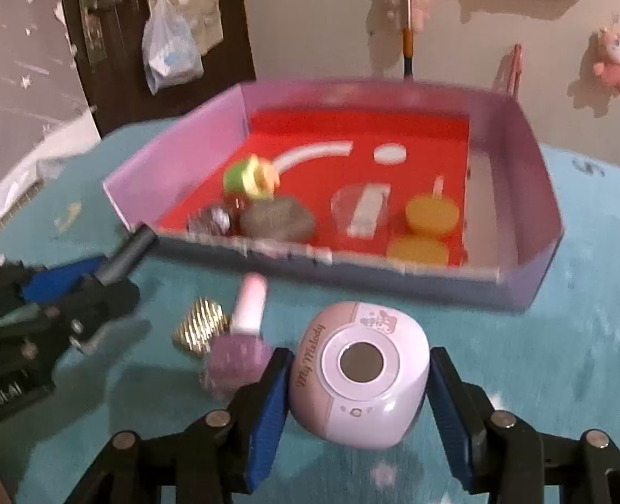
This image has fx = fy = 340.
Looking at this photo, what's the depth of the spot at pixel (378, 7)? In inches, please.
~37.6 in

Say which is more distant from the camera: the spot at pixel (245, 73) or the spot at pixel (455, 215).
The spot at pixel (245, 73)

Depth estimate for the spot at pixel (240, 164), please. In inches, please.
~10.9 in

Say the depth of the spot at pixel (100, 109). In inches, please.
~28.8 in

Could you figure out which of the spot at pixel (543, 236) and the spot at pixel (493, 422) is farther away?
The spot at pixel (543, 236)

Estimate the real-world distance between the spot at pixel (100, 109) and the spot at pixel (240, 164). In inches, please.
~30.3 in

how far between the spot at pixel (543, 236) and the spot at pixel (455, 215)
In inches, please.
~2.7 in

